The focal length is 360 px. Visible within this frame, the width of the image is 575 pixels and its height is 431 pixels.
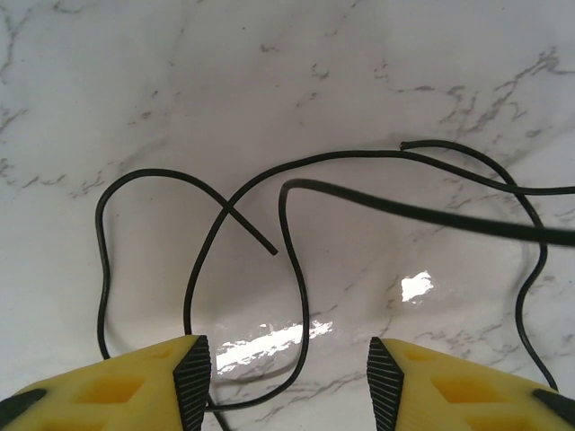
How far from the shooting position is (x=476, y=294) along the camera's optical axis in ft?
0.341

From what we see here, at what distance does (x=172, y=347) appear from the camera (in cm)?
8.3

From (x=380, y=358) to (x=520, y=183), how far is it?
61 mm

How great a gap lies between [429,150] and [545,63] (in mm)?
35

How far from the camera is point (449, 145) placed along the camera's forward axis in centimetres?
9.2

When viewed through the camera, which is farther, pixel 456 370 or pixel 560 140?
pixel 560 140

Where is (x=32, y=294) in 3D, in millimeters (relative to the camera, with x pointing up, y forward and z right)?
(-22, 102, -74)

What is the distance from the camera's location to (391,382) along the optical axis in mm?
76

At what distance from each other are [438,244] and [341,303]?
32 millimetres

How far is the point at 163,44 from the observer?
3.39 inches

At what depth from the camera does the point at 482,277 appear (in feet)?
0.337

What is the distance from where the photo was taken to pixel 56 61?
0.087 m

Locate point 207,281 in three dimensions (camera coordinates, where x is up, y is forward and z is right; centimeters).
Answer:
(-1.8, 10.2, -2.3)

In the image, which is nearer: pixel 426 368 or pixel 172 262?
pixel 426 368

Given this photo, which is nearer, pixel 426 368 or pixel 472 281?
pixel 426 368

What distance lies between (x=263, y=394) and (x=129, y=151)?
8.3 cm

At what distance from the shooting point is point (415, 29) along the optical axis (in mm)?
86
